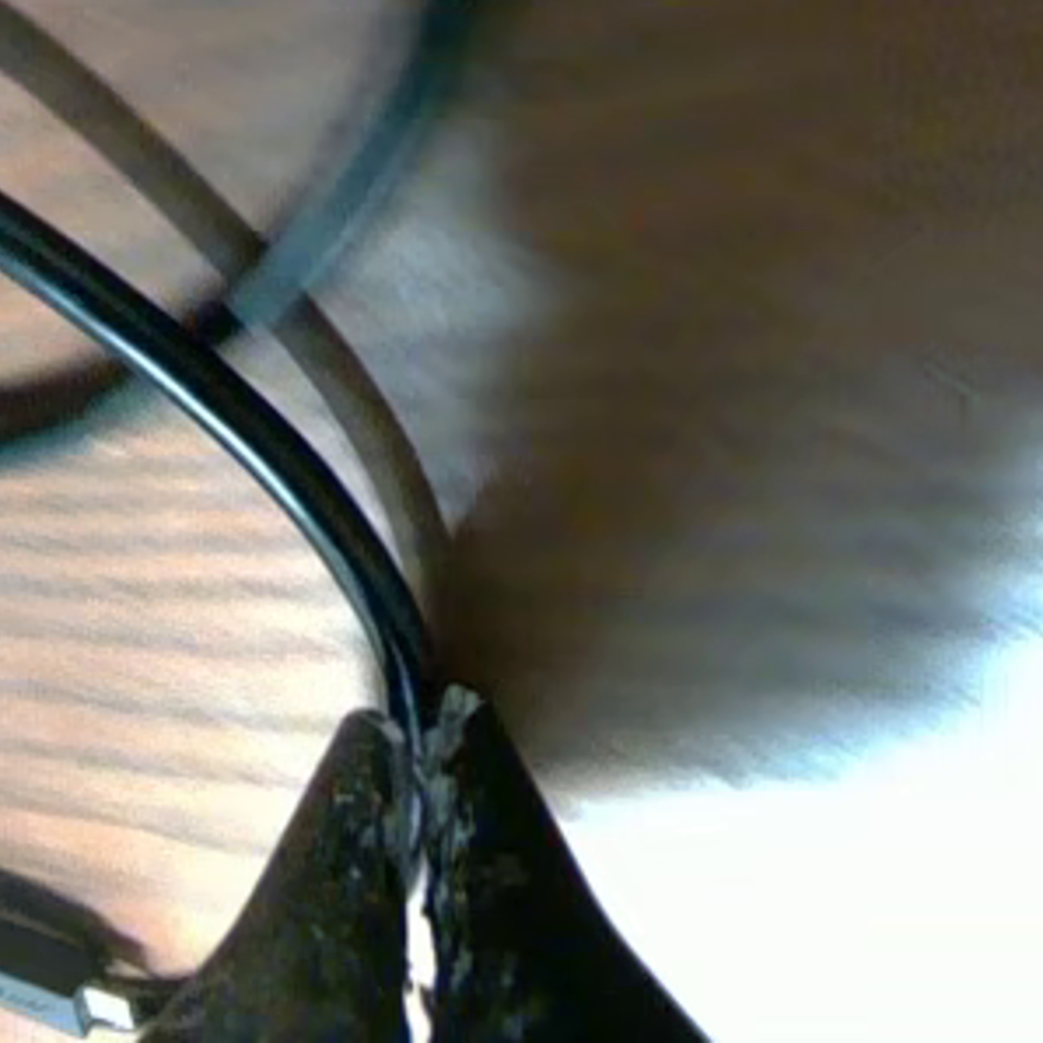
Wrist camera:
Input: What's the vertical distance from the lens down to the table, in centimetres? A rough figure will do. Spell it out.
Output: Six centimetres.
